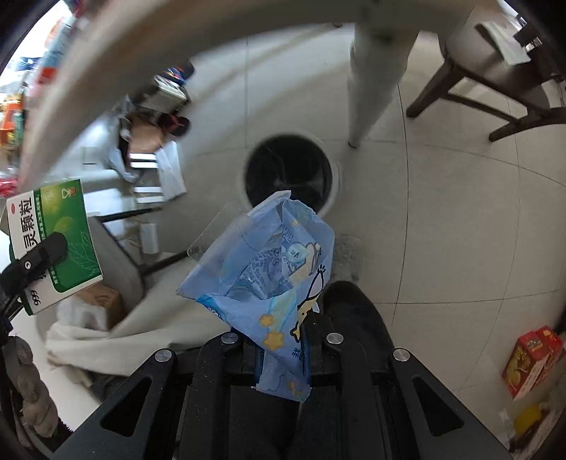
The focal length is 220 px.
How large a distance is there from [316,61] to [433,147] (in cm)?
52.3

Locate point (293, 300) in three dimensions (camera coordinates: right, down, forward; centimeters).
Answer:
(0.5, 2.7, 9.2)

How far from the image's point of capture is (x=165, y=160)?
0.846 meters

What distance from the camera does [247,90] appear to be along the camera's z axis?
69.8 cm

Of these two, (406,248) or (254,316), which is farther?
(406,248)

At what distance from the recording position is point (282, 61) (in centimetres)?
63.4

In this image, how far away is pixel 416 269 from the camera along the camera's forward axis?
2.249 ft

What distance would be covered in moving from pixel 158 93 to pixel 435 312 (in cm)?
139.9

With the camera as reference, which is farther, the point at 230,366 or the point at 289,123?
the point at 289,123

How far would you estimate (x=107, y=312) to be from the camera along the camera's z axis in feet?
1.473

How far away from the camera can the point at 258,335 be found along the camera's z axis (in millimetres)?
78

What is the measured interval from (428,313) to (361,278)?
0.350m

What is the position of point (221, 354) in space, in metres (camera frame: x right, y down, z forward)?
(-0.021, 0.040, 0.067)

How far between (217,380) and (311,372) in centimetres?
3.1

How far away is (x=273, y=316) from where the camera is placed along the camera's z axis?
8.5 centimetres

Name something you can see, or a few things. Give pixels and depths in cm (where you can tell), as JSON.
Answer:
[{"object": "dark slipper", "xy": [354, 311]}, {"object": "black liner", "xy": [288, 170], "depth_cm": 62.0}, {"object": "crumpled blue plastic wrapper", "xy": [269, 269], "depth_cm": 9.7}]

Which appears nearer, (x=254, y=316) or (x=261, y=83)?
(x=254, y=316)

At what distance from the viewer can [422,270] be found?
0.680 metres
